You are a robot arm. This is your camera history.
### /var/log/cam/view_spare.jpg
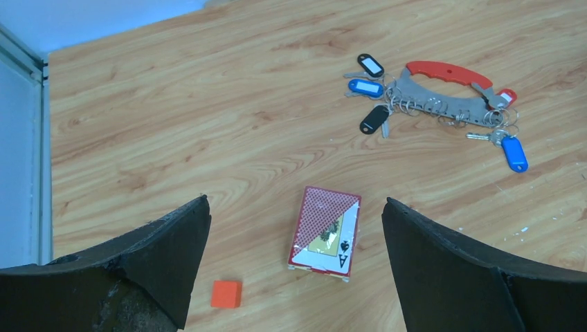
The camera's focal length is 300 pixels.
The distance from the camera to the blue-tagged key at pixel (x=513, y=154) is 364 mm.
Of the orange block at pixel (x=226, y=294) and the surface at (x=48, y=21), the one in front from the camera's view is the orange block at pixel (x=226, y=294).
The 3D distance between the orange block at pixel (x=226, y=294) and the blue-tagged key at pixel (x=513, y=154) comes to 373 mm.
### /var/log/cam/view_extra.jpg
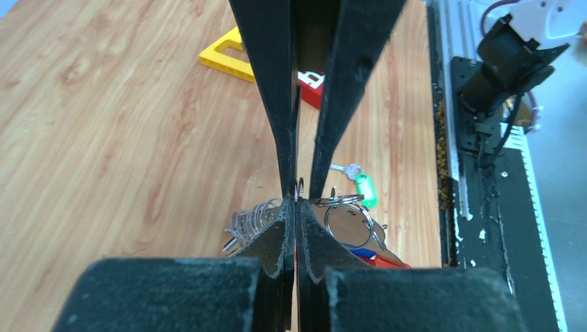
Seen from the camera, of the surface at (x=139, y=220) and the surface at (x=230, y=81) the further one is the surface at (x=230, y=81).
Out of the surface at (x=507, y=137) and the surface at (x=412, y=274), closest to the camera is the surface at (x=412, y=274).
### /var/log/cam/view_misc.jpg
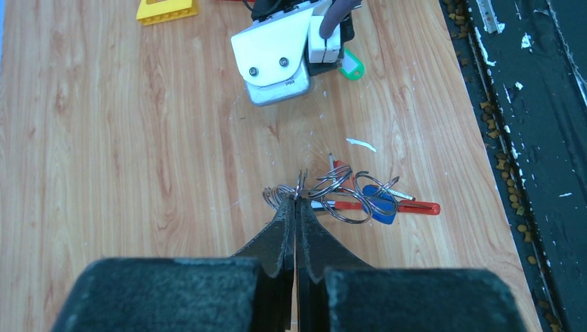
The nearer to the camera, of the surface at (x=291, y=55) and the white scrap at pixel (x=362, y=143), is the surface at (x=291, y=55).
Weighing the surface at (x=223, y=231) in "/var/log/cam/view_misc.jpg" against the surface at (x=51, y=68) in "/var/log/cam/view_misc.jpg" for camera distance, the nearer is the surface at (x=223, y=231) in "/var/log/cam/view_misc.jpg".
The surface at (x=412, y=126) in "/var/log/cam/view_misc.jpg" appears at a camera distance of 300 mm.
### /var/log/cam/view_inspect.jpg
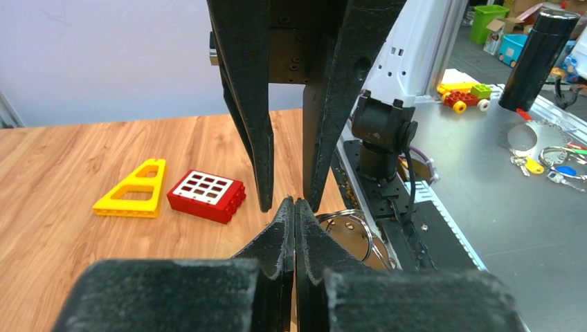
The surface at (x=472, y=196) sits 488 mm from the camera.
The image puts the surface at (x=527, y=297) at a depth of 354 mm.
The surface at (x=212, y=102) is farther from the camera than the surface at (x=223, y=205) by 307 mm.
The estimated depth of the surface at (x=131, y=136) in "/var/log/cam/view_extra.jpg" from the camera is 402 mm.
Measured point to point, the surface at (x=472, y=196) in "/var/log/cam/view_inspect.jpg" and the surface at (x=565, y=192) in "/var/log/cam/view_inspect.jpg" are 160 mm apart.
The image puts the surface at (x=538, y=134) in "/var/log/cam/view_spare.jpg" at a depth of 378 mm.
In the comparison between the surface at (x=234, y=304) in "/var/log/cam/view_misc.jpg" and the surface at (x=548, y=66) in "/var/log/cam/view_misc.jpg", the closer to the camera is the surface at (x=234, y=304) in "/var/log/cam/view_misc.jpg".
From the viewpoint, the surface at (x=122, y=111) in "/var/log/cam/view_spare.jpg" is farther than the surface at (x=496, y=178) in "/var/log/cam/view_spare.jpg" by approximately 66 mm.
